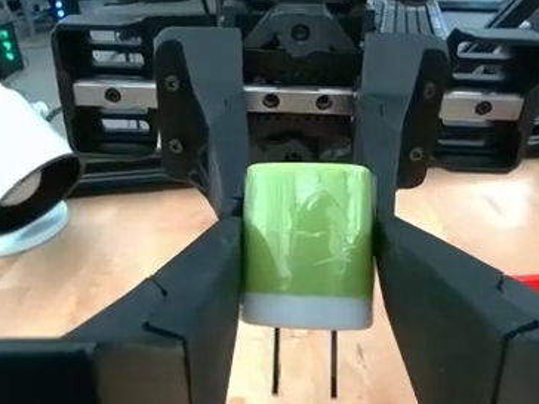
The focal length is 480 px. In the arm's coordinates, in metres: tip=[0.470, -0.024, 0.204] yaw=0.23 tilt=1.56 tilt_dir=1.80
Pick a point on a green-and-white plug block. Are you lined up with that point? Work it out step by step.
Green-and-white plug block: pixel (308, 246)
Going straight down, the gripper lands at: (305, 232)
Error right in the image ≈ 0.000 m
Error up in the image ≈ -0.009 m
Image right, in the arm's axes = (cos(yaw), sin(yaw)) = (cos(0.23), sin(0.23)) = (0.974, 0.228)
Image up, in the arm's axes = (-sin(yaw), cos(yaw)) = (-0.228, 0.974)
Move = error right × image right + error up × image up = 0.000 × (0.974, 0.228) + (-0.009) × (-0.228, 0.974) = (0.002, -0.009) m
Goal = tip + move = (0.470, -0.024) + (0.002, -0.009) = (0.472, -0.033) m
Length of the move = √(0.002² + (-0.009)²) = 0.009 m
Lined up (within 0.02 m)? 0.009 < 0.02, so yes
